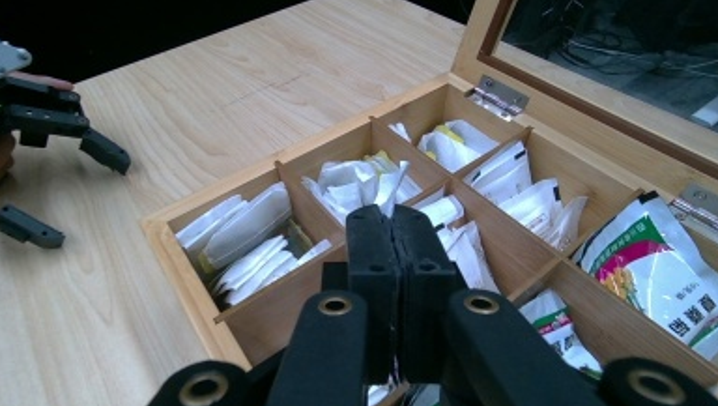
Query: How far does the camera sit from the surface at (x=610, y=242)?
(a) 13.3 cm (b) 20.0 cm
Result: (b) 20.0 cm
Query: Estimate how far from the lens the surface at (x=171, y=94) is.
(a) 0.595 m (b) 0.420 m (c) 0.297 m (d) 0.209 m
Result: (b) 0.420 m
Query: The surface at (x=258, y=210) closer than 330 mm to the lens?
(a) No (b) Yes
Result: (b) Yes
